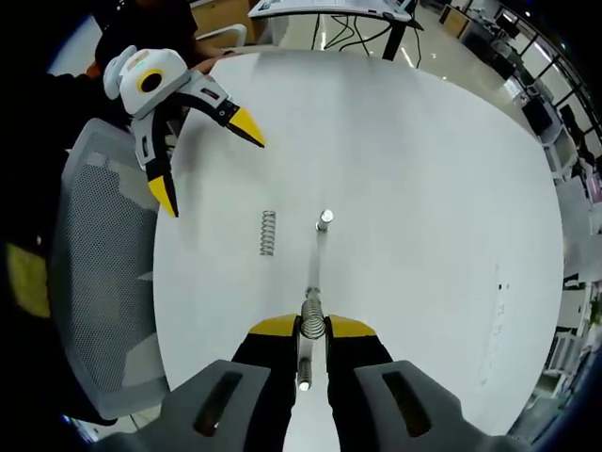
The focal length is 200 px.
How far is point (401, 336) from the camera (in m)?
0.214
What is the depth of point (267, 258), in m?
0.232
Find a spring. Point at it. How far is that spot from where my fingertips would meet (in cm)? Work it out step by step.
Where the fingertips would meet: pixel (313, 320), depth ≈ 12.5 cm
Spring: pixel (268, 217), depth ≈ 23.9 cm
Ahead = object depth − fingertip depth = 23.9 − 12.5 = 11.4 cm
Right of the fingertips ≈ -5.2 cm
Down from the fingertips ≈ -7.7 cm
Straight-line distance = √(ahead² + right² + down²) = √(11.4² + (-5.2)² + (-7.7)²) = 14.7 cm
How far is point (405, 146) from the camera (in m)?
0.260
